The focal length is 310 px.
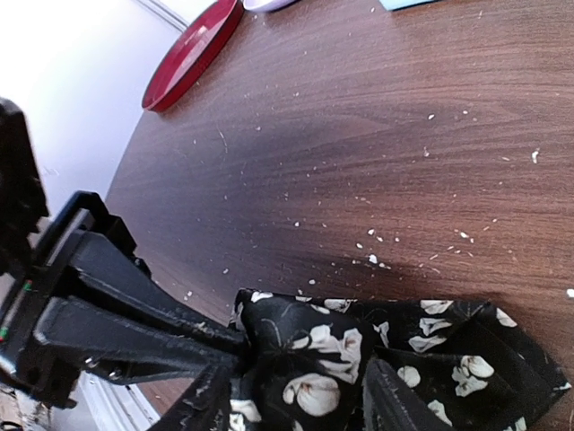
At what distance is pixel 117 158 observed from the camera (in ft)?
2.060

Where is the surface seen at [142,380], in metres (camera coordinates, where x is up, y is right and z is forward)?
(-0.079, -0.071, 0.119)

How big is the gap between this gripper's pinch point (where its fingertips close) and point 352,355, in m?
0.021

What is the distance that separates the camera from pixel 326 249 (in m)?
0.179

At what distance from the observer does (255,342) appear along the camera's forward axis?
4.24 inches

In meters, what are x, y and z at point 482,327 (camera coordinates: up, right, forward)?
(-0.046, 0.078, 0.101)

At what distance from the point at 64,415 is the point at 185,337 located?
24.92 inches

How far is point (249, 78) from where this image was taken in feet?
1.079

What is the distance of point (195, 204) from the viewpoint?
0.976ft

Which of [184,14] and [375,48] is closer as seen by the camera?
[375,48]

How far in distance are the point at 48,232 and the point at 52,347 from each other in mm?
57

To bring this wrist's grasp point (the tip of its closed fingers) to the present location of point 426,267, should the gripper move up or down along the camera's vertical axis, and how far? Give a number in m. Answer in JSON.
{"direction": "up", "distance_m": 0.029}

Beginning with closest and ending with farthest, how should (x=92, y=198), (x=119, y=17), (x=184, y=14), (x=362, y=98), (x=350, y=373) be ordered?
(x=350, y=373) → (x=92, y=198) → (x=362, y=98) → (x=119, y=17) → (x=184, y=14)

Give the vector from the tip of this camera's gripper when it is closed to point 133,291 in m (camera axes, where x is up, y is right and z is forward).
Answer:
(0.025, -0.061, 0.010)

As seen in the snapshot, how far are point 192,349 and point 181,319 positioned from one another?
0.012 meters

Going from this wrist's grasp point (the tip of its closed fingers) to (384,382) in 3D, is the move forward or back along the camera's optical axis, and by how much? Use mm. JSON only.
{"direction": "back", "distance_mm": 18}

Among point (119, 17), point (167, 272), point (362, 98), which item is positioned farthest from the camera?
point (119, 17)

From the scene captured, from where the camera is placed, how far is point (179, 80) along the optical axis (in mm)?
441

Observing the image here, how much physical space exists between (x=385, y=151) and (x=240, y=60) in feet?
0.927

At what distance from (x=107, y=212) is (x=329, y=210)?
12.9 cm

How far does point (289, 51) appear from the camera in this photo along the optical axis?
29.6 centimetres

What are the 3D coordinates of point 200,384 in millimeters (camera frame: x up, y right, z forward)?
(-48, -26, 75)

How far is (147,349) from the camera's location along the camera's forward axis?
92mm

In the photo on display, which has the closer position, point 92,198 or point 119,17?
point 92,198

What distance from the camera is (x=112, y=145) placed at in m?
0.619

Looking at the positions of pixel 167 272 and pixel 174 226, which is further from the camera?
pixel 174 226

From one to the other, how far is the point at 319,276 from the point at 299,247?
0.085 ft
